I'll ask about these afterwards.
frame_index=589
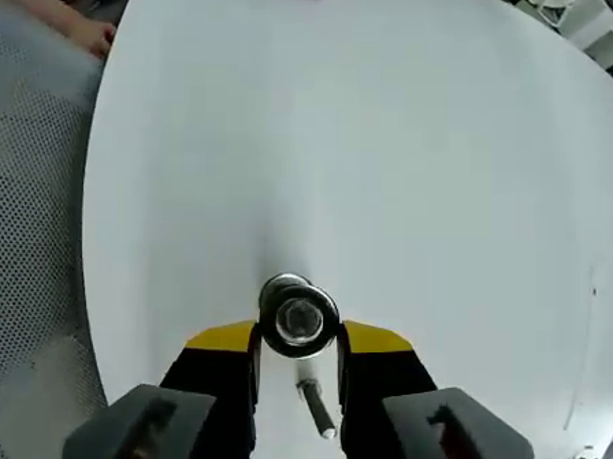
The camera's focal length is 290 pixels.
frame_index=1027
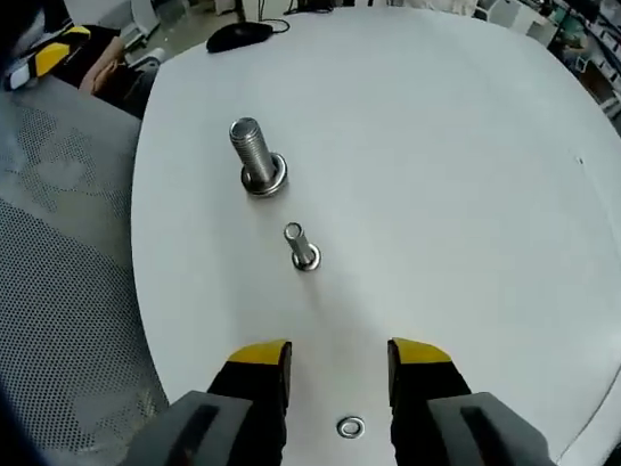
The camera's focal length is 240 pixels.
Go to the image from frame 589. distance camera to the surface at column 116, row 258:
174 mm
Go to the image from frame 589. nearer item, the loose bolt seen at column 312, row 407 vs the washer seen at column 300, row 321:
the washer
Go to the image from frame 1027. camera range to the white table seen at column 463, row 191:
177 mm
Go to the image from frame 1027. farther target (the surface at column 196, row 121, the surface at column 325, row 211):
the surface at column 196, row 121
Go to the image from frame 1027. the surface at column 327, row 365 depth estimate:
145 mm
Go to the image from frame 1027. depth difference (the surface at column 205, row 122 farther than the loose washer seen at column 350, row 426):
102 mm
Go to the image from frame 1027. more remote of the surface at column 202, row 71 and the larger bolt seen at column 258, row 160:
the surface at column 202, row 71
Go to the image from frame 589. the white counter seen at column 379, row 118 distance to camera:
217 mm
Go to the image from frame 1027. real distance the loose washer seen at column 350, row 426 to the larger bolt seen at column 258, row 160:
197 mm
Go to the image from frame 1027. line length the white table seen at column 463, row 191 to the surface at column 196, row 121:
285 mm
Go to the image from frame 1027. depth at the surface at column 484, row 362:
130 mm
